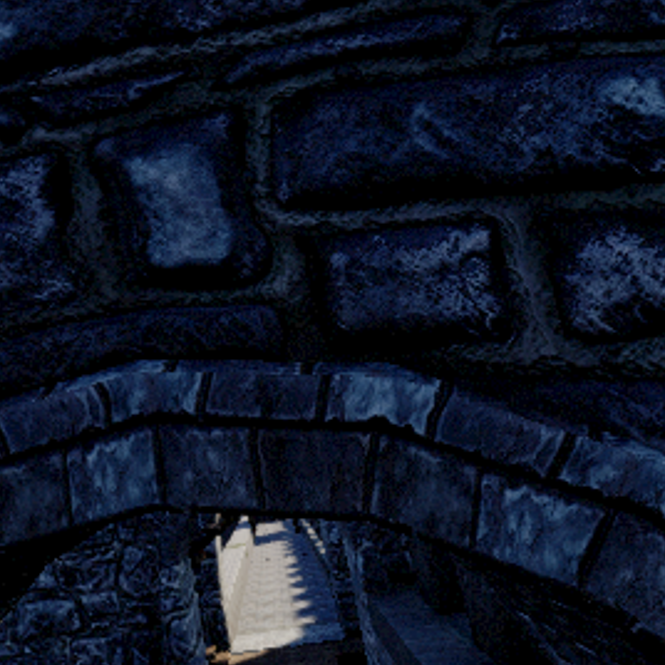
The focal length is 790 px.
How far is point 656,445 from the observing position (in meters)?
1.87

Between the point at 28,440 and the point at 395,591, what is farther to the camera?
the point at 395,591

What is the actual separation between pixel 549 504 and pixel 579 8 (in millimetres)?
1166

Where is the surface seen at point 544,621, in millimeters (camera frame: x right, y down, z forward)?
(714, 1016, 3252)

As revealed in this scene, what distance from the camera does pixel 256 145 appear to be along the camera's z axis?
1.91 meters

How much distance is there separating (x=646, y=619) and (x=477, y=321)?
2.05 feet

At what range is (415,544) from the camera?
11.6 meters

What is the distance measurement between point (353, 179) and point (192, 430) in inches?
27.6

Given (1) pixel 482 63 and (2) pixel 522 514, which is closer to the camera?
(2) pixel 522 514

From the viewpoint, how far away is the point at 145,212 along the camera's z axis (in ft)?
6.09

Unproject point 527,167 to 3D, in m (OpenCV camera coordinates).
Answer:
(0.43, -0.39, 1.95)

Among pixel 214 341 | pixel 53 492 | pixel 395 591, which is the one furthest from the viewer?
pixel 395 591

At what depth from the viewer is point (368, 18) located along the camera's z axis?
1.98 m

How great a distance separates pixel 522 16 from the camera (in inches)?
79.2

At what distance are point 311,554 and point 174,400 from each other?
40387 mm

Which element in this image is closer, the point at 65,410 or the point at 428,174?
the point at 65,410

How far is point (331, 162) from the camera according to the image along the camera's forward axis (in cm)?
191

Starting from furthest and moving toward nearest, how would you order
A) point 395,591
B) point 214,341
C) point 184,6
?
1. point 395,591
2. point 184,6
3. point 214,341

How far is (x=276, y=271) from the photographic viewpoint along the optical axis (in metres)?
1.86

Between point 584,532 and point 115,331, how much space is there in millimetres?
1034

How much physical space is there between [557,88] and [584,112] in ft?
0.28

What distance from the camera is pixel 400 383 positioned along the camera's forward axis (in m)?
1.74

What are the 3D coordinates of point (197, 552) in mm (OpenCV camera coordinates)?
(-2520, 3940, 14751)
